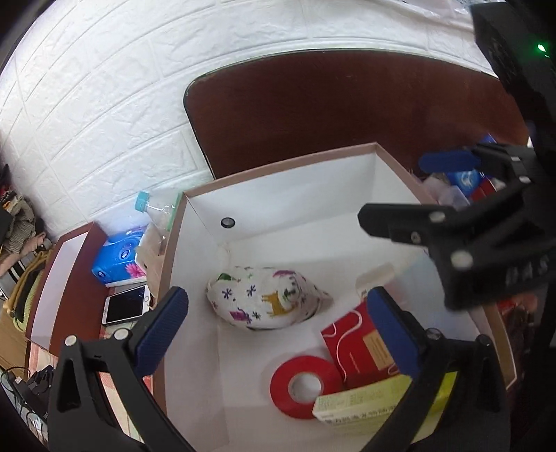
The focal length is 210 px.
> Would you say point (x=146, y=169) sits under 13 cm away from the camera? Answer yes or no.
No
